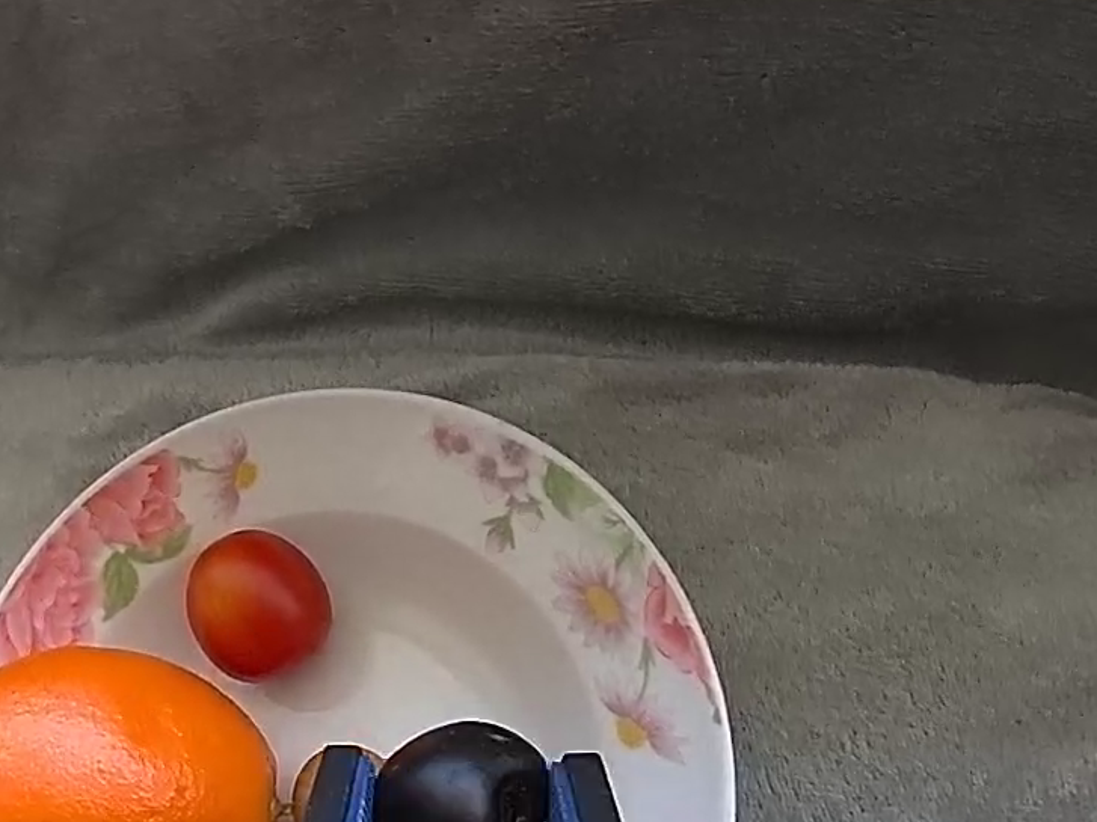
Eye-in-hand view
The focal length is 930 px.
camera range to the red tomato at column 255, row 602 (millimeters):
194
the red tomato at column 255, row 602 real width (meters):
0.031
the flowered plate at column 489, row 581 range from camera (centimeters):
19.5
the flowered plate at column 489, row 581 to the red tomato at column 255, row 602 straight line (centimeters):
5.0
